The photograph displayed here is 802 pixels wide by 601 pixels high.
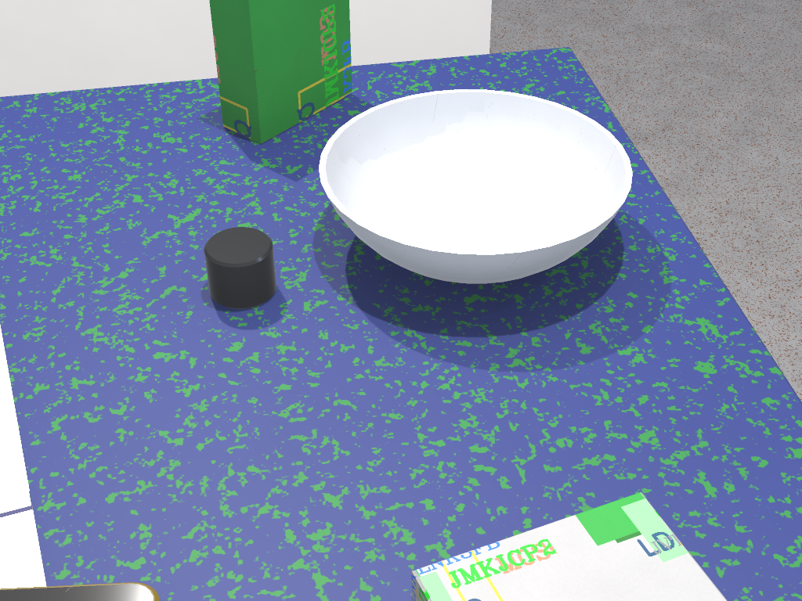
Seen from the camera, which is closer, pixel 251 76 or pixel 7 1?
pixel 251 76

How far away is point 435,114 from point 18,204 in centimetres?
21.4

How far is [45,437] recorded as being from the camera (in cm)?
47.2

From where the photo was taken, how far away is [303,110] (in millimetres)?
664

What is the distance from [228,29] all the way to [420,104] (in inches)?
4.24

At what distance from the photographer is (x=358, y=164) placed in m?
0.582

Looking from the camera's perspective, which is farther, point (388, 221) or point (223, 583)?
point (388, 221)

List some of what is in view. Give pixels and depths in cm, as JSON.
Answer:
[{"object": "bowl", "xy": [475, 182], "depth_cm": 60.5}]

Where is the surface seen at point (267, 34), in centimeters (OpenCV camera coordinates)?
(-6.8, -13.6, 61.7)

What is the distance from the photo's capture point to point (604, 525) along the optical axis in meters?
0.349

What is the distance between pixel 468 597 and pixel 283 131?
14.99 inches

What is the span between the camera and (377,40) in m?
0.971

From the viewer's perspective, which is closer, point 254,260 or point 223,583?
point 223,583

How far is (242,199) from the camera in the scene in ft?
1.987

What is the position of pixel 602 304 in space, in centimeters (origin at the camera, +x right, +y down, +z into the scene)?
(9.0, 0.2, 53.7)

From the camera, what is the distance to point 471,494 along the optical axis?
447 millimetres

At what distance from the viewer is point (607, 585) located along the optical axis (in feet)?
1.087

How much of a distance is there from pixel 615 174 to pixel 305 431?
19.5 cm
